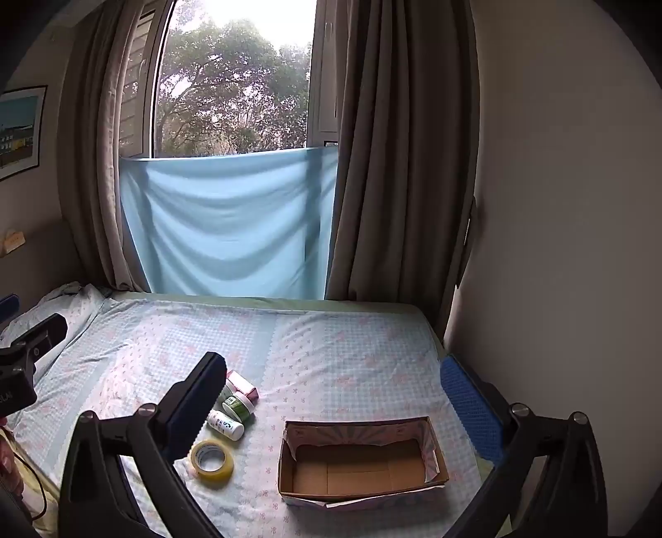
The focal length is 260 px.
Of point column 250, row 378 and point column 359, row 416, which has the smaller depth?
The closer one is point column 359, row 416.
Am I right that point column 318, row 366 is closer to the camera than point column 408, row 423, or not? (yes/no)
no
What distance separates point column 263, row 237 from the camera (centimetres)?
116.5 cm.
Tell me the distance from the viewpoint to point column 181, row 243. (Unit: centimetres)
I'd estimate 115.5 cm.
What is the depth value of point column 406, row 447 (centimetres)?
It's 49.1 cm away.
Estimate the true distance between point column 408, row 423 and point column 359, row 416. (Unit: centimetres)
Roughly 15.0 cm.
